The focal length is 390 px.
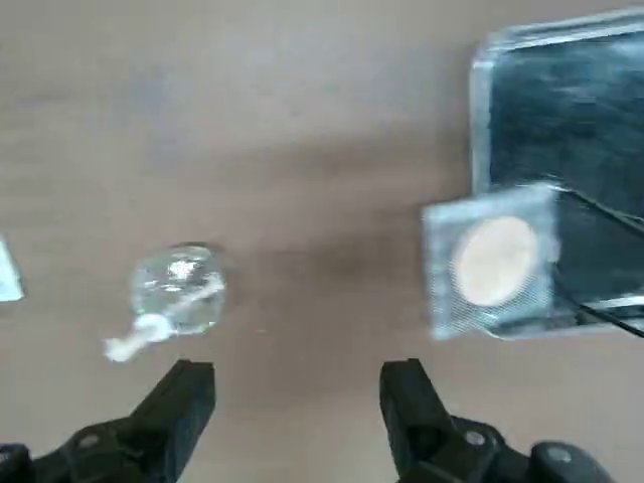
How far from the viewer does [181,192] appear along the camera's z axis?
33.9 cm

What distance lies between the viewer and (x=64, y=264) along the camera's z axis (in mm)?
363

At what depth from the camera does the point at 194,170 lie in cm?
33.2

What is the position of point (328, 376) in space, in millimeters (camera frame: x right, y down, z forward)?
(4, 137, 407)

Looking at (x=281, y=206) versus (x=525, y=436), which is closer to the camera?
(x=281, y=206)

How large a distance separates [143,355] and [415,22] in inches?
15.54

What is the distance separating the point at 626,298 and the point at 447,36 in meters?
0.30

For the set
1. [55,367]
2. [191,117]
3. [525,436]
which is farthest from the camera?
[525,436]

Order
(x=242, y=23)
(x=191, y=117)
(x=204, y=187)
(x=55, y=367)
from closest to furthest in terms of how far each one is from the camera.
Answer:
1. (x=242, y=23)
2. (x=191, y=117)
3. (x=204, y=187)
4. (x=55, y=367)

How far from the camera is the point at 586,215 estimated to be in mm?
343

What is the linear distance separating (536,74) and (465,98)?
0.06 m

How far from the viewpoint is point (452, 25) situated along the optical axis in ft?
0.96

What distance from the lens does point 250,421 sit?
42.8 cm

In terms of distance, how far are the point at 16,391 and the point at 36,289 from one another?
0.14 meters

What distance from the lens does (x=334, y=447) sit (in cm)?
44.1

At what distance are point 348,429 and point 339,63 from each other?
0.37 metres

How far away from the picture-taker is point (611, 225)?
0.35 m

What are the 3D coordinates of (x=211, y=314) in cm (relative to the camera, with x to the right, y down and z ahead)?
(-10.8, 6.6, 37.2)

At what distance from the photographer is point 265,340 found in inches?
15.40

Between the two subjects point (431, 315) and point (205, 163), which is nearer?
point (205, 163)

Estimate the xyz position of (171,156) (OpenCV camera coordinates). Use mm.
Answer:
(-130, -76, 328)

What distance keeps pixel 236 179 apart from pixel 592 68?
0.30 meters

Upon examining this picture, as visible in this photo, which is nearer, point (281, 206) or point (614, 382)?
point (281, 206)
